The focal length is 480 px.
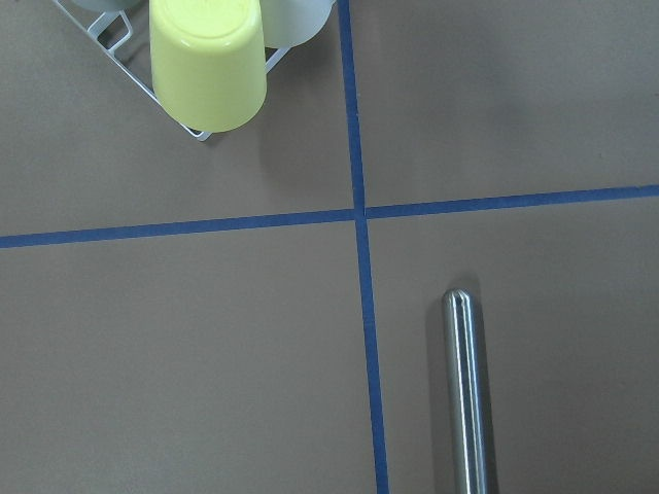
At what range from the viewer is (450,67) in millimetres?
404

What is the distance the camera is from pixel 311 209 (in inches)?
15.82

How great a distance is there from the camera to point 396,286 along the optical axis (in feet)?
1.309

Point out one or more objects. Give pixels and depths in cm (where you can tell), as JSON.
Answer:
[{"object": "cup rack", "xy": [204, 136]}, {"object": "steel muddler", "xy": [465, 391], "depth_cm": 38.0}]

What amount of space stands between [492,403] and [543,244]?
0.455 ft

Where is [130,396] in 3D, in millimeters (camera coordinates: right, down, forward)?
(-166, 122, 398)

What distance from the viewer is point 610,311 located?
39.6 centimetres

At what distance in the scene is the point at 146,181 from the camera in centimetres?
40.4

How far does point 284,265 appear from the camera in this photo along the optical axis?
40.0 centimetres

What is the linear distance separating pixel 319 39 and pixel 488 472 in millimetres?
383

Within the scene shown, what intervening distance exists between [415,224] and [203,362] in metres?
0.211

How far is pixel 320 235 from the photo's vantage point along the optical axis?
40.1 cm

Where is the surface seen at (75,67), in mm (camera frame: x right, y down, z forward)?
(-217, -156, 408)

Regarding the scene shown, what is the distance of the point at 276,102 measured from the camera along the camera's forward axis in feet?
1.328

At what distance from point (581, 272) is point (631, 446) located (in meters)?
0.149
